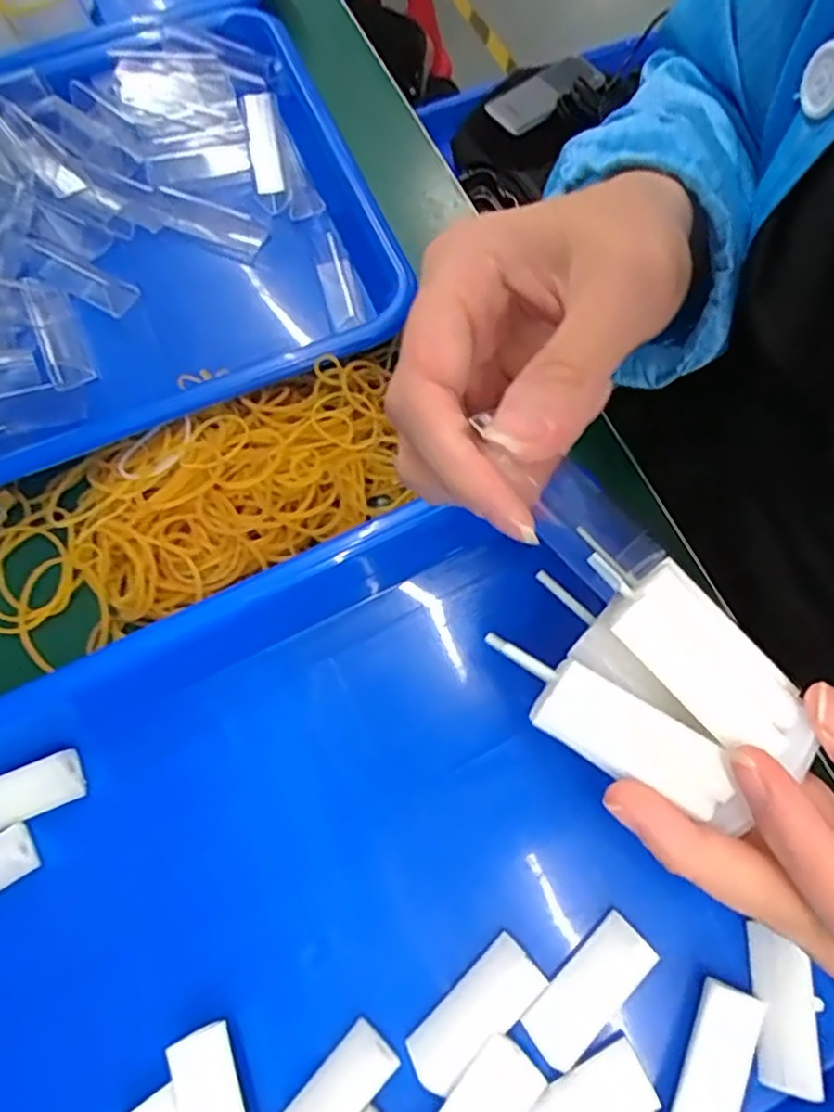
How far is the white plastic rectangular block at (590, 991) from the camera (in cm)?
22.3
